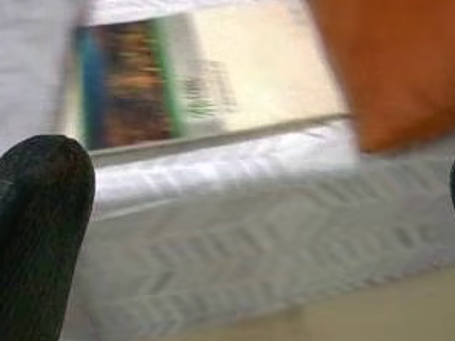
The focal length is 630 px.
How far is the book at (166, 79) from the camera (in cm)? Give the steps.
Actual size ≈ 24.6 cm
Edges: (66, 94), (323, 57)
Size in the image = √((323 − 66)² + (94 − 57)²) = 260 px
Distance = focal length × actual size ÷ size in the image = 630 × 24.6 ÷ 260 = 59.6 cm
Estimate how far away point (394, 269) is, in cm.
59.9
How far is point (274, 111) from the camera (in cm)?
55.2
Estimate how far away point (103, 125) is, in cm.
54.0
